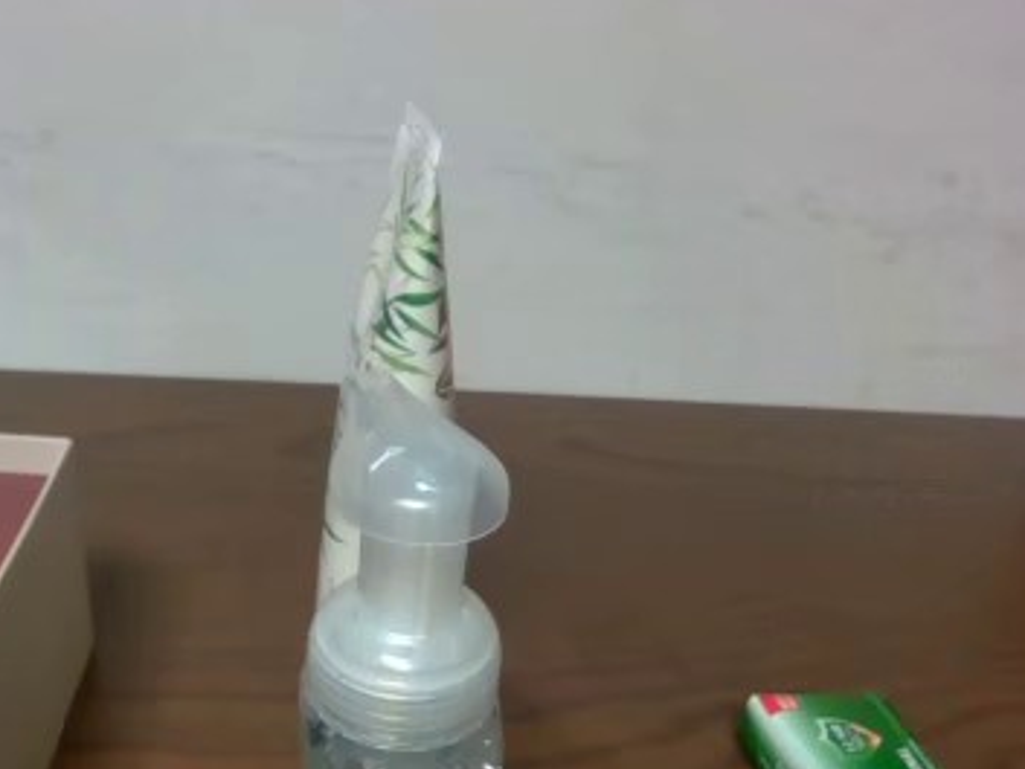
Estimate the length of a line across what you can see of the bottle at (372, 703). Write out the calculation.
Physical span ~ 4.1 cm
Opposite edges: (302, 702), (497, 706)
Apparent span = sqrt((497 - 302)**2 + (706 - 702)**2) = 195 px
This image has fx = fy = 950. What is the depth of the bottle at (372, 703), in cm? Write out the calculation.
Distance from the camera = focal length * physical span / apparent span = 950 * 4.1 / 195 = 20.0 cm
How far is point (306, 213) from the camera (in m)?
0.555
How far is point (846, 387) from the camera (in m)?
0.641
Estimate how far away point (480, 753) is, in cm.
19.1
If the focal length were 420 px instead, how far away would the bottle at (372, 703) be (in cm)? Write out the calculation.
Distance from the camera = focal length * physical span / apparent span = 420 * 4.1 / 195 = 8.8 cm
